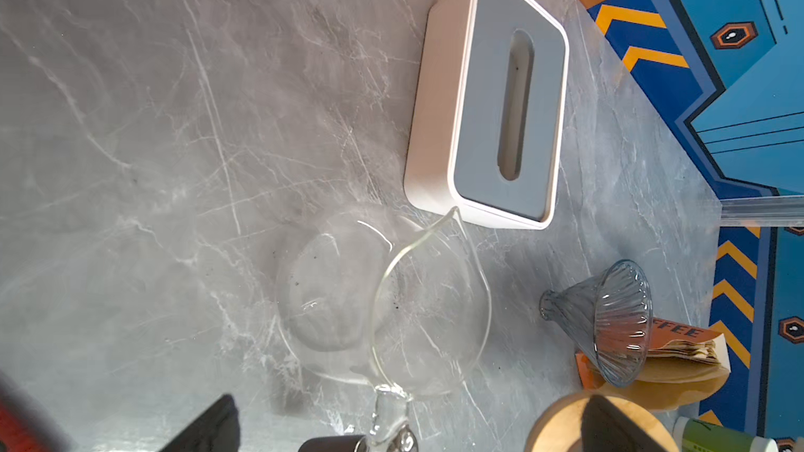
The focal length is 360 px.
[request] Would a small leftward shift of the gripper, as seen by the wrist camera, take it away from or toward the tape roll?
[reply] Away from.
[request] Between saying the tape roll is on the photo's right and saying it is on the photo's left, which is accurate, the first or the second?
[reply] The first.
